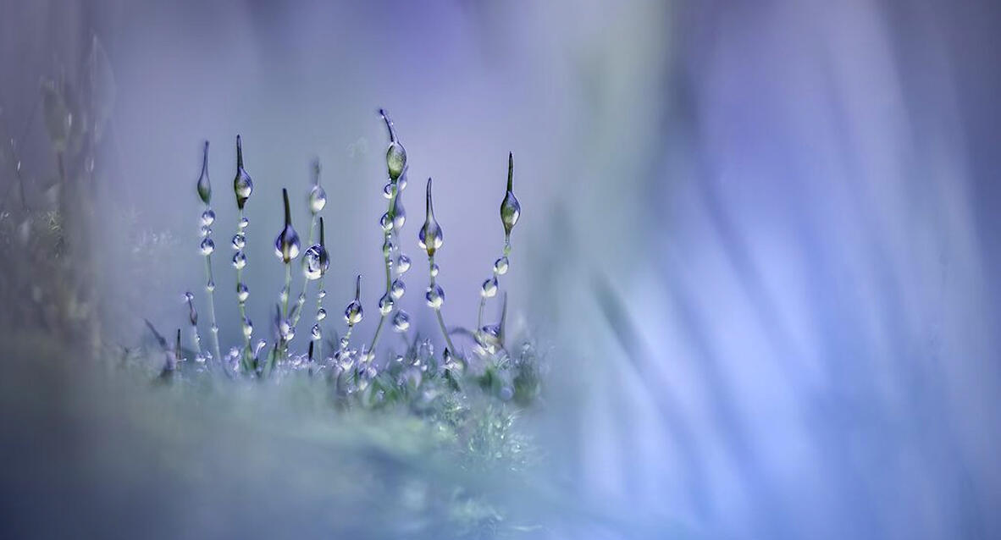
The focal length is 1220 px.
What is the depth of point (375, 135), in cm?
8.3
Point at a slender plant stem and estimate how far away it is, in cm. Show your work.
Pixel: (386, 259)
Edges: (373, 353), (390, 125)
Span in pixels = sqrt((390 - 373)^2 + (353 - 125)^2) = 229 px
Actual span ≈ 1.6 cm
Distance = focal length * actual span / span in pixels = 1220 * 1.6 / 229 = 8.5 cm
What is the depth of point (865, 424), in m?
0.088
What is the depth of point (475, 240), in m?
0.083
